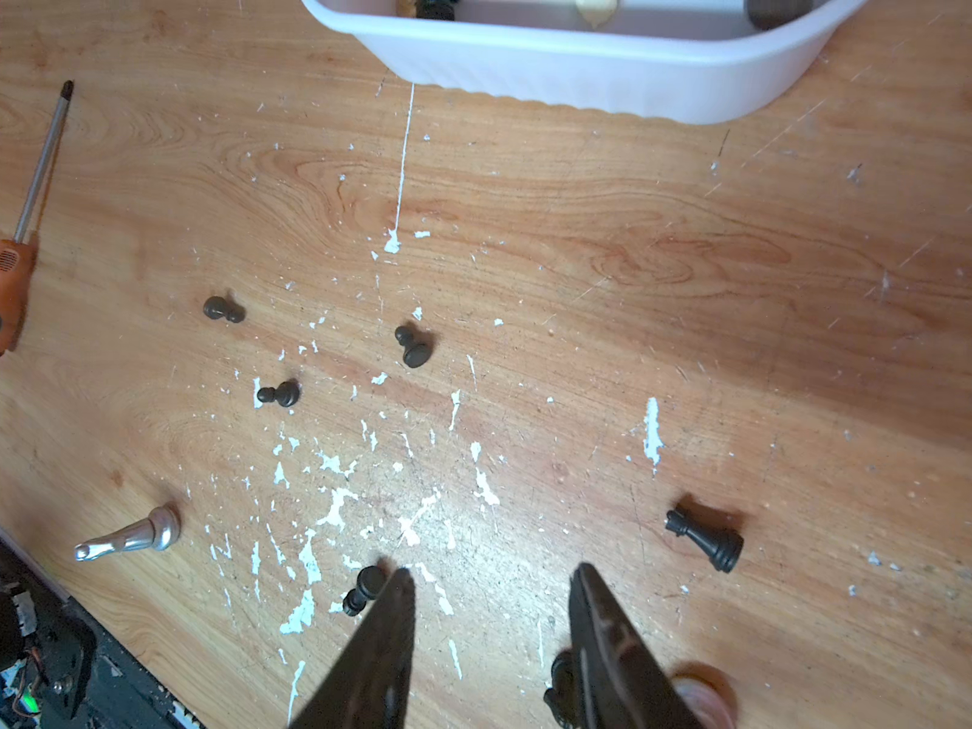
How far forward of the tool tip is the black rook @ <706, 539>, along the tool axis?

roughly 6.0 cm

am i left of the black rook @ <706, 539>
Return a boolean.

true

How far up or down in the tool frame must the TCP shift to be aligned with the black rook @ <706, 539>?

down: 5.4 cm

